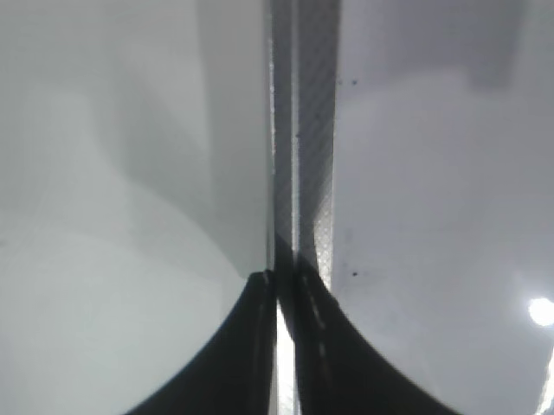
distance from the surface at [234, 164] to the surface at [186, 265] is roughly 1.5 inches
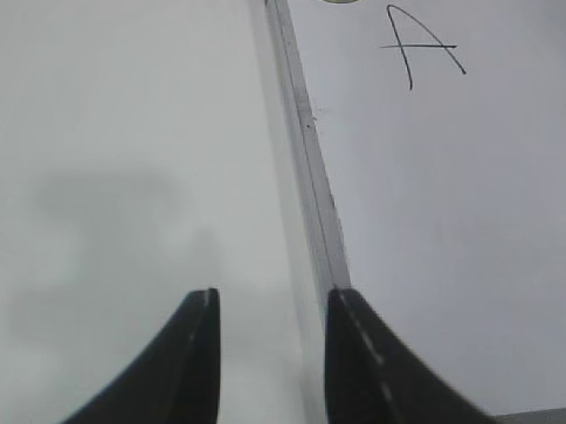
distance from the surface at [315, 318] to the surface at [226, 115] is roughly 7.2 inches
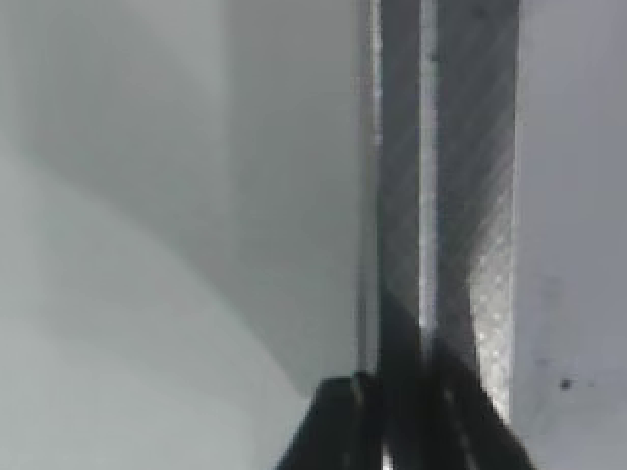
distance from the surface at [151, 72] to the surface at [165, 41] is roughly 0.2 inches
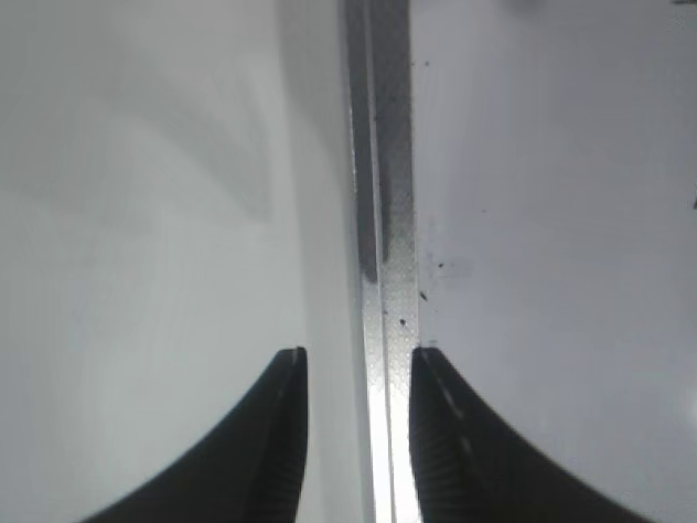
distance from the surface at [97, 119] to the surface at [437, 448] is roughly 5.4 inches
